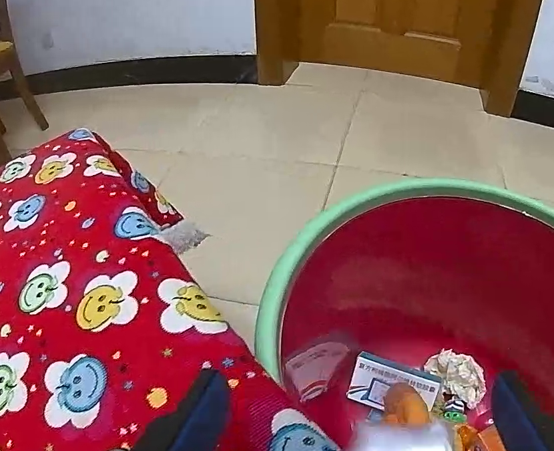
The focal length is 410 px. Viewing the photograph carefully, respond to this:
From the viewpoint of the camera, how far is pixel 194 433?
0.288 ft

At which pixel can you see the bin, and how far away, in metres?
(456, 198), 0.269 metres

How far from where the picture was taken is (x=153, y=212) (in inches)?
17.23

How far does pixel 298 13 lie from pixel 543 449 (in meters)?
1.727

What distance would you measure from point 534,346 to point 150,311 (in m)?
0.311

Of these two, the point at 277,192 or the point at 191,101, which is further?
the point at 191,101

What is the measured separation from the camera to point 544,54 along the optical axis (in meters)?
1.116

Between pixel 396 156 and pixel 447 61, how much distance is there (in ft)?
2.052

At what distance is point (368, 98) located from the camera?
4.721ft

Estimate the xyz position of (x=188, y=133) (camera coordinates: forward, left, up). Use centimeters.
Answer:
(137.3, 31.1, 31.3)

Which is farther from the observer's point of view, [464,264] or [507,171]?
[507,171]

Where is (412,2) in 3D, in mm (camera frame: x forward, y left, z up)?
(1357, -472, 875)

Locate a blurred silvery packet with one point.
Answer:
[403,445]

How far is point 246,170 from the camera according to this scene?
1.192 m

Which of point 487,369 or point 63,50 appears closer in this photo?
point 487,369

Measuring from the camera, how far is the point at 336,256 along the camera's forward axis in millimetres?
269

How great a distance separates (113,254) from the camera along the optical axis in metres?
0.216

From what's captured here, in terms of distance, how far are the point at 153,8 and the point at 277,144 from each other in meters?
0.836

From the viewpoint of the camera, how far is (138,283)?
19.9cm
